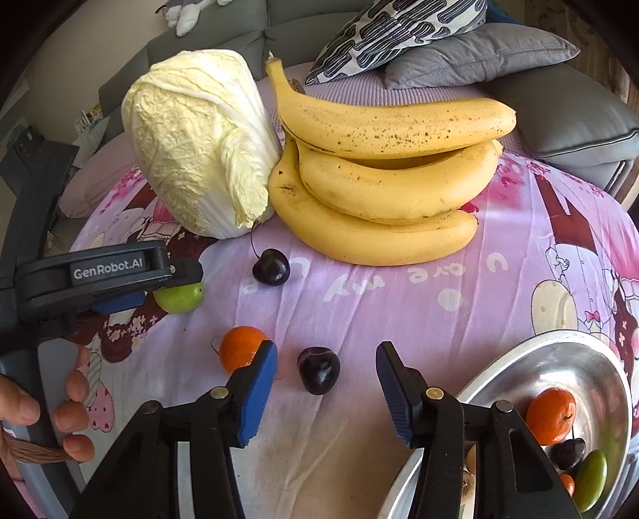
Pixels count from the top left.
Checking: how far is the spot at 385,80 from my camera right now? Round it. ~0.32 m
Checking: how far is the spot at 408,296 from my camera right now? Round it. ~0.16 m
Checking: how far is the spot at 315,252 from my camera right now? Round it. ~0.19 m
